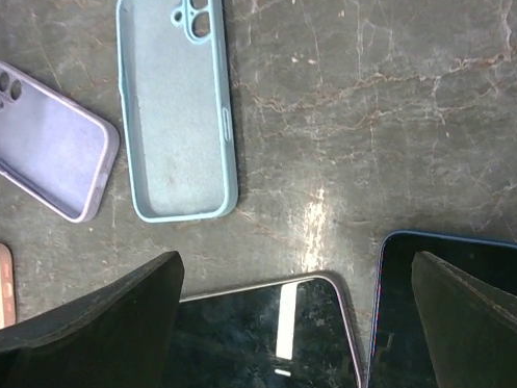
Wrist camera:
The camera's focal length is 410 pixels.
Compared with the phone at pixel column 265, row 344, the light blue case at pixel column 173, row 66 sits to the left in the photo.
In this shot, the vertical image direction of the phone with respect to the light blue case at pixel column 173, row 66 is down.
